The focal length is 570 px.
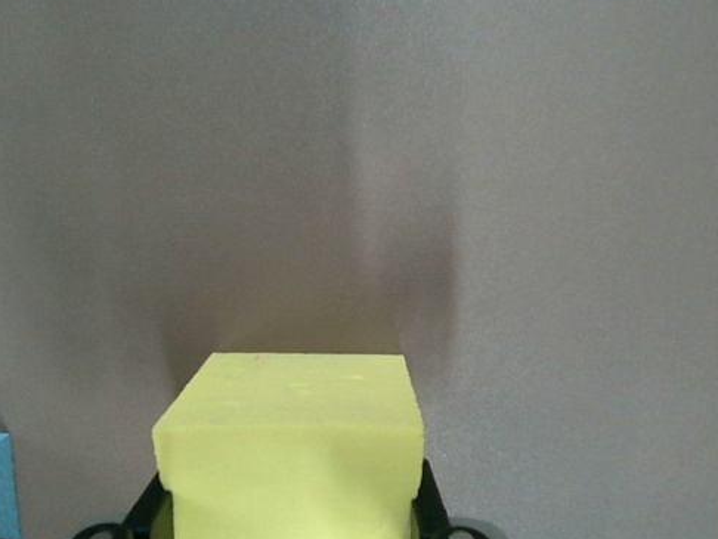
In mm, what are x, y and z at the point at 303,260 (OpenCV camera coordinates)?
(-18, -3, 179)

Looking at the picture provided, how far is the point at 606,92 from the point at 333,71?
82 millimetres

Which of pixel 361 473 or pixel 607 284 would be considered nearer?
pixel 361 473

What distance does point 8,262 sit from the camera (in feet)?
0.577

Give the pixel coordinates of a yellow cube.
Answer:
[293,505]

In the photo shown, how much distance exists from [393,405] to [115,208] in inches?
4.14

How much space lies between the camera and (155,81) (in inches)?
6.73

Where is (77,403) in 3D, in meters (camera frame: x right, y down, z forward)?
(-0.093, 0.044, 0.183)

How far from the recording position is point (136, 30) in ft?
0.554

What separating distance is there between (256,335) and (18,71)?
0.353 feet

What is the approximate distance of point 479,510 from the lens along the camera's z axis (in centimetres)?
19.1

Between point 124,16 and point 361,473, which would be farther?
point 124,16

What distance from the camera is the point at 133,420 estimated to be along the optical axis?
0.184 metres

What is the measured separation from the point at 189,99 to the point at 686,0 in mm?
149

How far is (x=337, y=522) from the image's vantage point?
0.128m

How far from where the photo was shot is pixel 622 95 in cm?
17.6

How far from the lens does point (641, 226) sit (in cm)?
18.2

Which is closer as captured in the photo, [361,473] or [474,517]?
[361,473]
